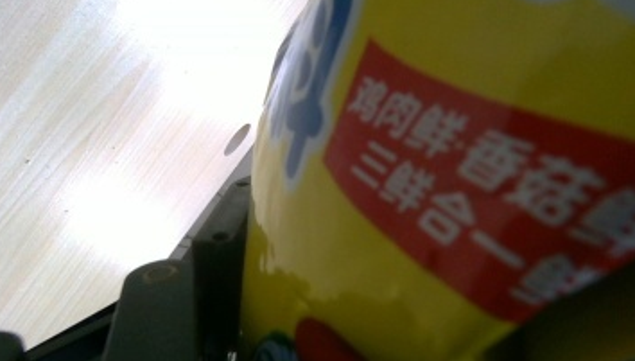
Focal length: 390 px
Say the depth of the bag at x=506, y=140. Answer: 47 millimetres
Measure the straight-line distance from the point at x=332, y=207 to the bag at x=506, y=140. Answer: 27 millimetres
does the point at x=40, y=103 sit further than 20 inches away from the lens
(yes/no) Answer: No
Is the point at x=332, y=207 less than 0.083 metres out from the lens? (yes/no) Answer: Yes
